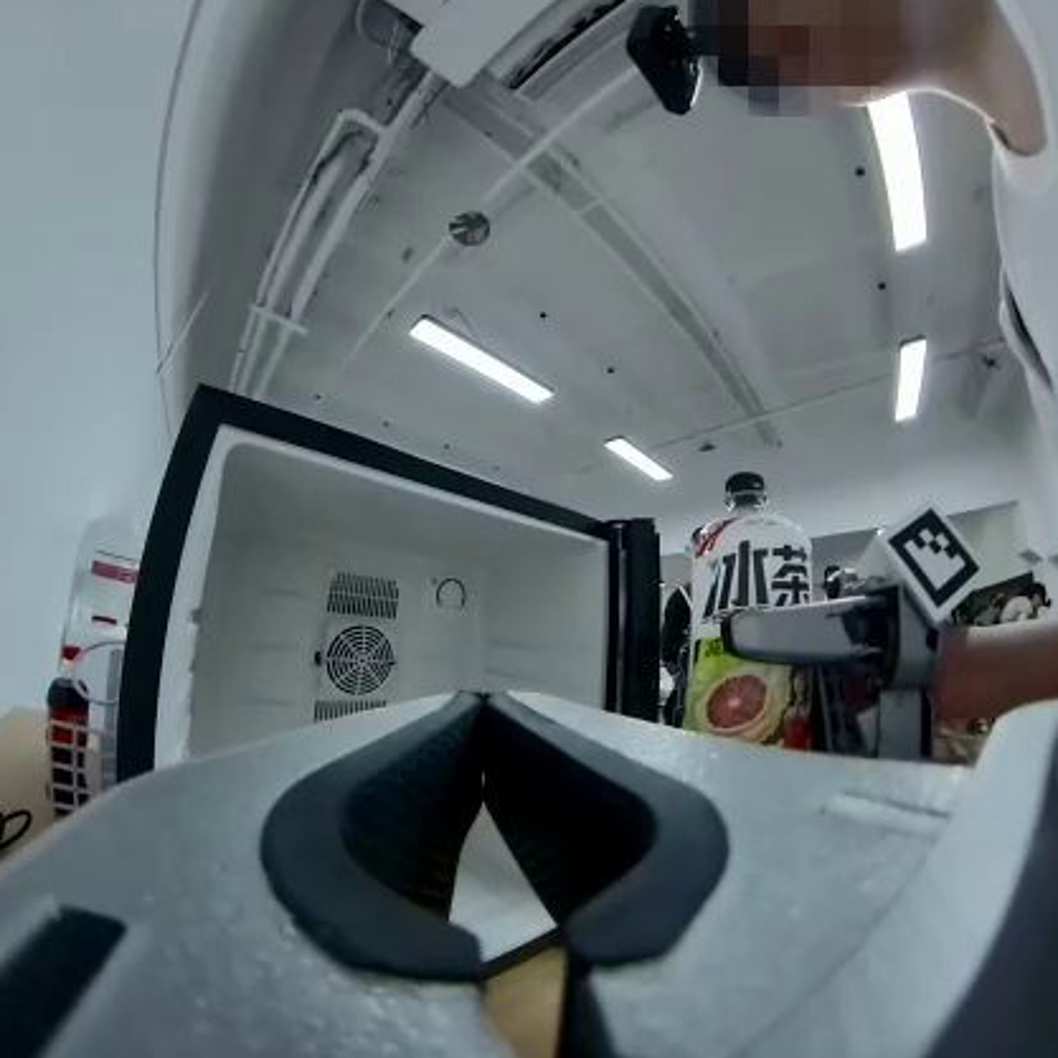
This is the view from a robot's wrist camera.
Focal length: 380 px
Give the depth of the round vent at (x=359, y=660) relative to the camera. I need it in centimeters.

The z-distance from the camera to the round vent at (x=359, y=660) is 42.8 centimeters.

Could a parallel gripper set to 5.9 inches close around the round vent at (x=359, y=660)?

Yes

